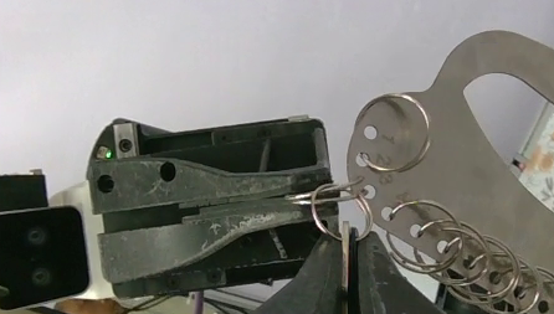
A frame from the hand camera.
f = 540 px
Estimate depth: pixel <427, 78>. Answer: 79.2 cm
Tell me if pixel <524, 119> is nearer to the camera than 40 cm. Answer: no
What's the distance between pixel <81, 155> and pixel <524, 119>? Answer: 67.1 cm
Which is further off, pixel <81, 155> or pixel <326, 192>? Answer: pixel <81, 155>
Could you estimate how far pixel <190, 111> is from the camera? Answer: 80.4 cm
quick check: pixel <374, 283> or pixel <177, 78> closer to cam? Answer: pixel <374, 283>
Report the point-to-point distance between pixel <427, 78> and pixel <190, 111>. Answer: 35.3 cm
